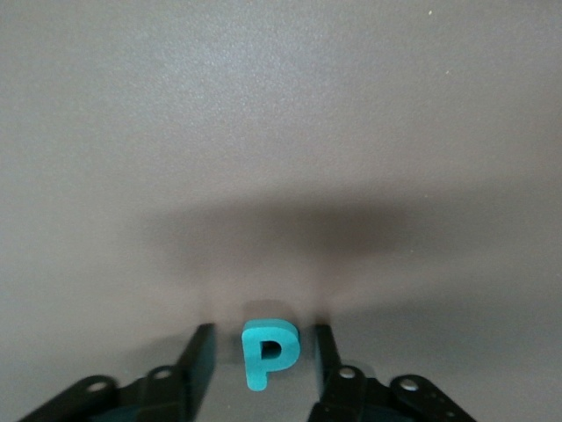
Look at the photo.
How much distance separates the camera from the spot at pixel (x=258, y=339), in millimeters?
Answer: 147 mm
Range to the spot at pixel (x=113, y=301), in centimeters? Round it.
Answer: 15 cm
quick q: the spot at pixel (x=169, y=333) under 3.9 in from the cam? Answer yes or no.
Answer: no
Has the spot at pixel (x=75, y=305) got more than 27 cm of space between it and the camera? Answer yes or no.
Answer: no
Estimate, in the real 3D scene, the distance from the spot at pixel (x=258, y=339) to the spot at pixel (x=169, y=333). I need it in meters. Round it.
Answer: 0.04 m
